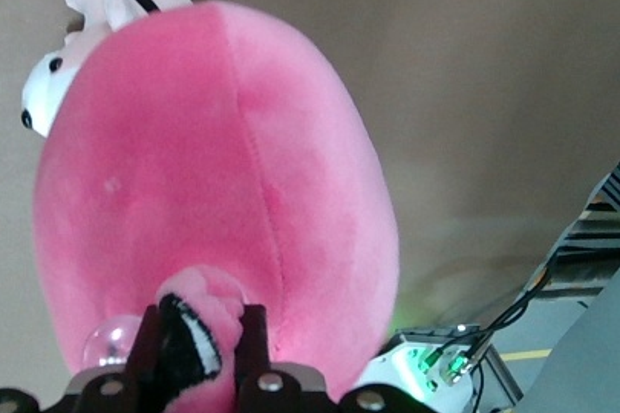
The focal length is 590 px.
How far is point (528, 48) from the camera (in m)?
0.661
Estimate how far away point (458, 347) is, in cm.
99.5
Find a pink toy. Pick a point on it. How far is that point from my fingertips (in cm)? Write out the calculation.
Where the fingertips would meet: pixel (205, 335), depth ≈ 16.4 cm
Pink toy: pixel (212, 185), depth ≈ 16.1 cm
Forward = object depth − fingertip depth = 16.1 − 16.4 = -0.3 cm
Right of the fingertips ≈ 0.2 cm
Down from the fingertips ≈ -4.2 cm
Distance = √(forward² + right² + down²) = √((-0.3)² + 0.2² + (-4.2)²) = 4.2 cm
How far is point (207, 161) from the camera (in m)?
0.163
